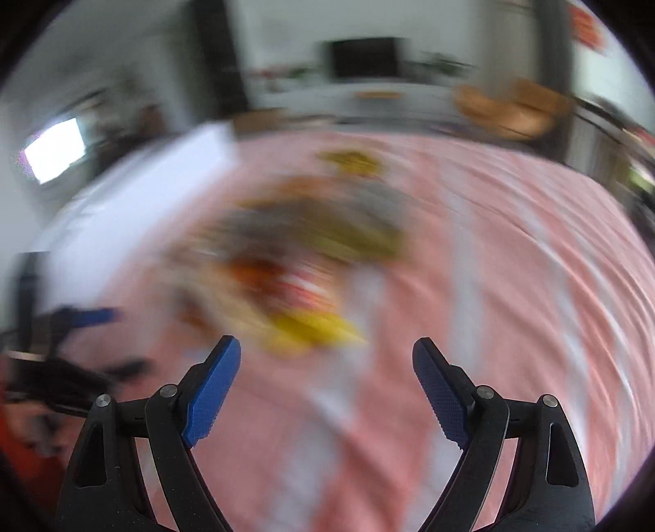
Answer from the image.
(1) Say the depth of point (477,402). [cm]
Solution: ~6.2 cm
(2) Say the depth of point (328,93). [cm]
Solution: ~215.9 cm
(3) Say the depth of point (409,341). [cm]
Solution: ~16.4 cm
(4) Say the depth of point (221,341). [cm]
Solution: ~10.4 cm
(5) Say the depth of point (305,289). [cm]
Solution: ~18.4 cm
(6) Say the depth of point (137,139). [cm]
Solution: ~281.8 cm
